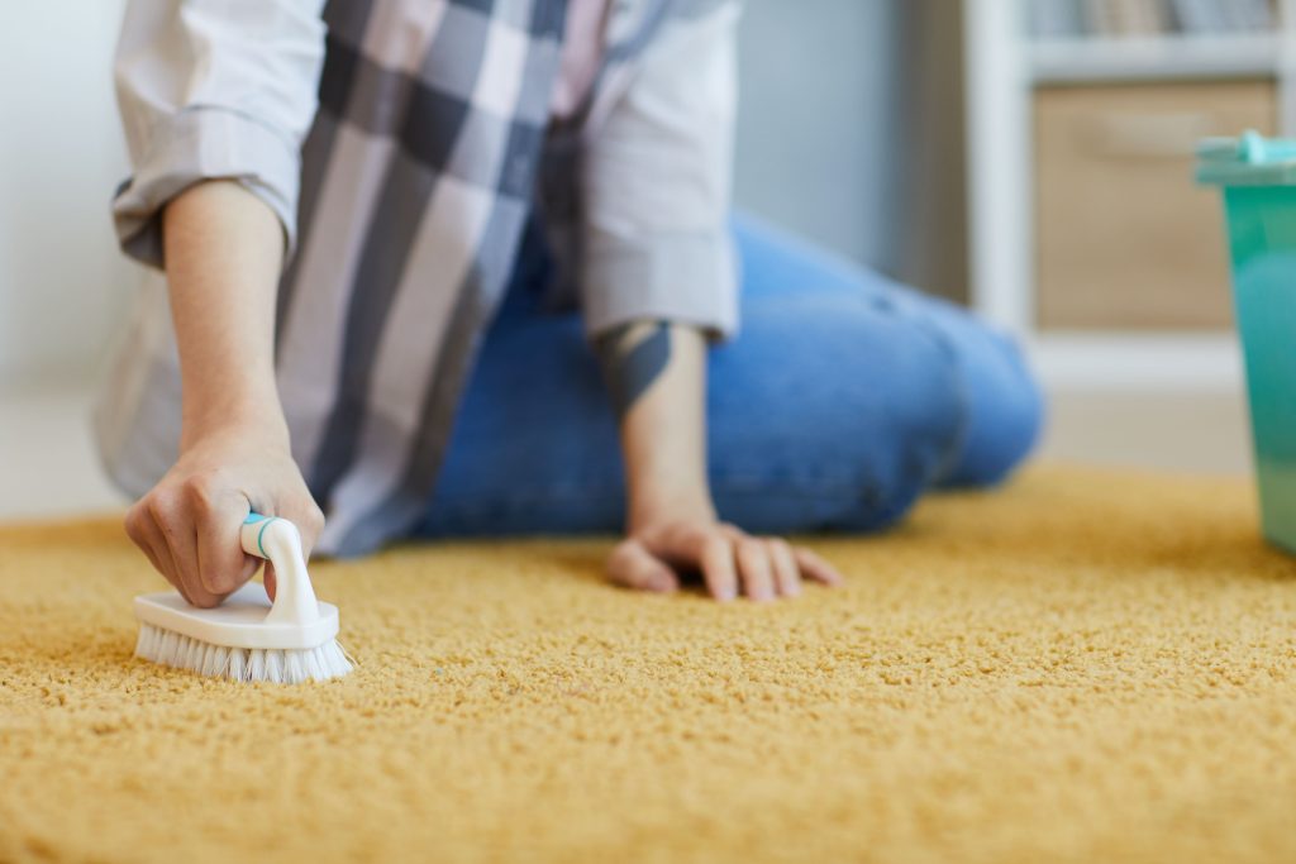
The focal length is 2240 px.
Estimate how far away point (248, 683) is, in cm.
128.2
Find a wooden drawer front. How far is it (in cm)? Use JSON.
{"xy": [1135, 204], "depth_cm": 339.9}
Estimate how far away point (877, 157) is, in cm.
363.5
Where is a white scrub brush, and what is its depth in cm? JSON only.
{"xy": [249, 623], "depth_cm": 128.3}
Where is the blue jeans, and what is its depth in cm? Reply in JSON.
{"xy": [775, 407], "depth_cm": 180.5}
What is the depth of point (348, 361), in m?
1.753
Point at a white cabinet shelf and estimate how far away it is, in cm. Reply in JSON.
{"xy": [1151, 57], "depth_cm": 339.7}
